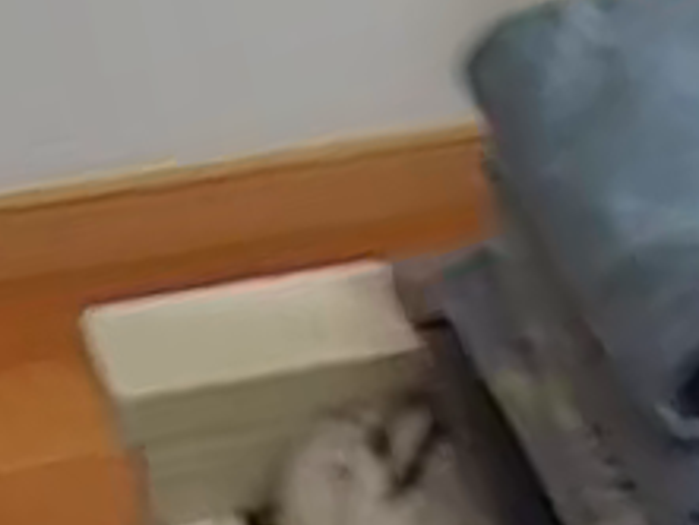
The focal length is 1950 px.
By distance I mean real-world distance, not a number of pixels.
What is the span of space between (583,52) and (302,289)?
173 millimetres

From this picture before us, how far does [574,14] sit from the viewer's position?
658mm

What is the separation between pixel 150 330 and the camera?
0.74 m

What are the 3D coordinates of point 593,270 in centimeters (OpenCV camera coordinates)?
(7.2, 0.2, 57.7)

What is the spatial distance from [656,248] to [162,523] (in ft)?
0.82

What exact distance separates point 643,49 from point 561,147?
0.06 metres

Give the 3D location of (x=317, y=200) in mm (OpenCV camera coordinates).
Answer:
(-26, -50, 1578)

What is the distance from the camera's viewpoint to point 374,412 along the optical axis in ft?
2.41

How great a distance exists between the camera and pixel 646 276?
0.56 metres

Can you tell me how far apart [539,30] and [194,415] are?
0.633 feet

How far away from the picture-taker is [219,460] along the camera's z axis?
728mm

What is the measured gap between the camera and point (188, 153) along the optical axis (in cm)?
151.6

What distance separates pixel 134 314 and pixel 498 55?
0.18m

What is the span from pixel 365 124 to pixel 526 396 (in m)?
0.91

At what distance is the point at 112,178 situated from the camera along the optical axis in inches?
59.03

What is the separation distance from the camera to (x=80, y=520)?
4.393 feet

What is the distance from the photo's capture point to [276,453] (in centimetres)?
73.3

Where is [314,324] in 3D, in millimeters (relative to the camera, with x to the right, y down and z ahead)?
(-13, 24, 749)
